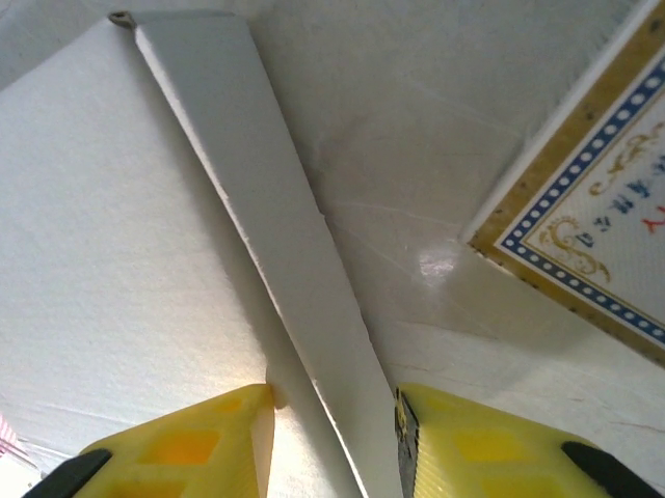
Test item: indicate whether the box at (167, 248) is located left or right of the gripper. left
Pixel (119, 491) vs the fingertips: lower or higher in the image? Pixel (119, 491) is lower in the image.
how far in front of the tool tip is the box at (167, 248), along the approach Close to 1 centimeter.
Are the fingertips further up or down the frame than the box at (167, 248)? In the frame, the fingertips appear further down.
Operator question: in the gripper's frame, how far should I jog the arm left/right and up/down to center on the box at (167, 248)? Move 3.6 cm left and 3.4 cm up.
